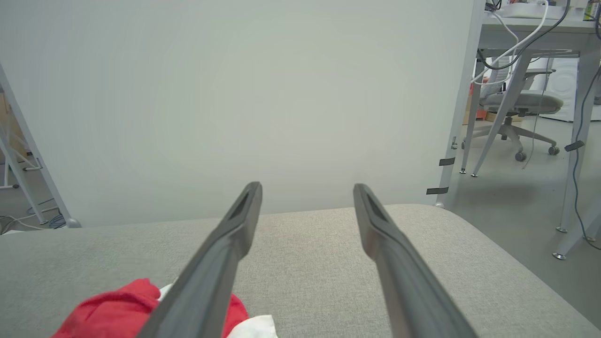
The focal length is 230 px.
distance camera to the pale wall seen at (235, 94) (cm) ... 58.1
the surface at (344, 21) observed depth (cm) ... 52.2
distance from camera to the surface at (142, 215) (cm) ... 71.4
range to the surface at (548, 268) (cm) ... 85.9
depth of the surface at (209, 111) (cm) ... 59.6
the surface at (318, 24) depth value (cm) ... 52.4
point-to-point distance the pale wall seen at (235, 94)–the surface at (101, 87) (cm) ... 34.2
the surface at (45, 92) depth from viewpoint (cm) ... 57.0
